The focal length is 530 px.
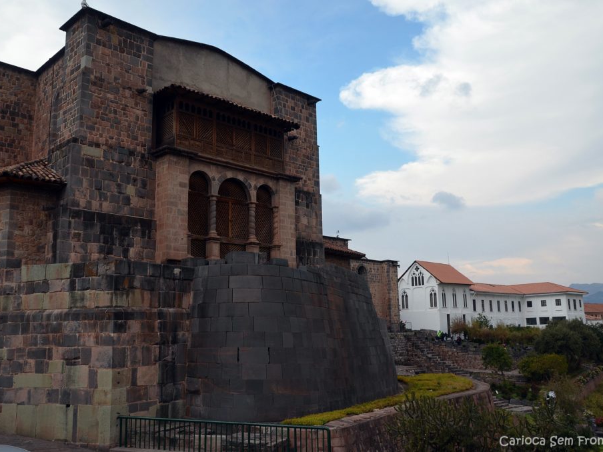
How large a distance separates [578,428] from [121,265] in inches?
414

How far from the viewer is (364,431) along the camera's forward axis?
42.2ft

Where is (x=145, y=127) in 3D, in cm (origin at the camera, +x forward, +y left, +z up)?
(1905, 561, 355)

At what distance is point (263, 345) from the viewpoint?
13.9 m

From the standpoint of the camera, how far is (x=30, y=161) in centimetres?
1958

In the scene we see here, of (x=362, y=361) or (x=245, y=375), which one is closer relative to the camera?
(x=245, y=375)

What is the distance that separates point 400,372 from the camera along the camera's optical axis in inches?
1394

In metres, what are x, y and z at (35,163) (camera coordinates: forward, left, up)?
(17.56, 8.82, 2.08)

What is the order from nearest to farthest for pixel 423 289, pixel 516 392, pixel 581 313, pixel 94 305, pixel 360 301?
pixel 94 305, pixel 360 301, pixel 516 392, pixel 423 289, pixel 581 313

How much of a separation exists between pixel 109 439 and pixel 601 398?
33112 mm

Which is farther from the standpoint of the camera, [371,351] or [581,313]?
[581,313]

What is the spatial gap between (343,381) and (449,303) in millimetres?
49925

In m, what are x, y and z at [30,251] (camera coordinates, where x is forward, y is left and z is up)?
(15.97, 8.16, -0.77)

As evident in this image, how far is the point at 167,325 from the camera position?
13.8 m

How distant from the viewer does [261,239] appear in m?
21.5

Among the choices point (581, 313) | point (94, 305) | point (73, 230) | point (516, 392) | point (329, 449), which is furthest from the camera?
point (581, 313)

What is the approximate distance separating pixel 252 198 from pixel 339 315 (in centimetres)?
642

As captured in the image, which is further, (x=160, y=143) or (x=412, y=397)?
(x=160, y=143)

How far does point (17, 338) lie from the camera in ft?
45.1

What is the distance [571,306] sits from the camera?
7650cm

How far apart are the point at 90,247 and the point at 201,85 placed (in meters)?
8.25

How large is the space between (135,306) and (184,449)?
3796 millimetres

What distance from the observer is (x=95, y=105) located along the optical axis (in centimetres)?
1780
